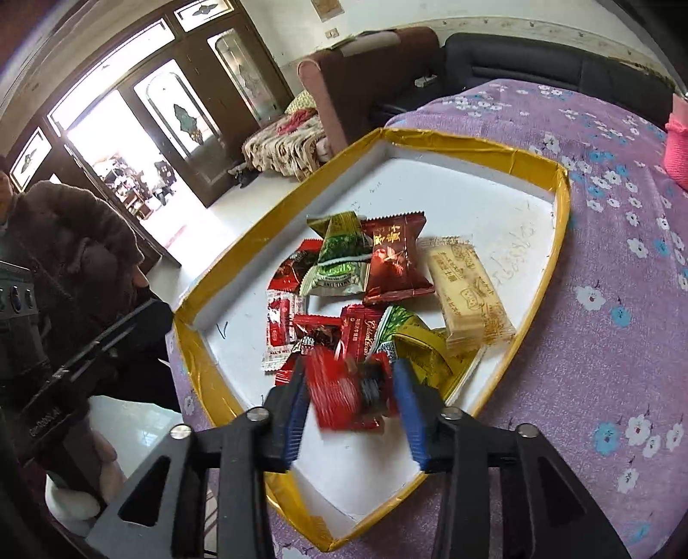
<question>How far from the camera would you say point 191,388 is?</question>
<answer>It's 199 mm away.</answer>
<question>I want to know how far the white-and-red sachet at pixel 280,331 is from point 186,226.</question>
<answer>Just about 3119 mm.</answer>
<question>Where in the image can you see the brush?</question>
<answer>I can't see the brush here.</answer>
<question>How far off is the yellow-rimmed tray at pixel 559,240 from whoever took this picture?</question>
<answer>The camera is 122 mm from the yellow-rimmed tray at pixel 559,240.</answer>
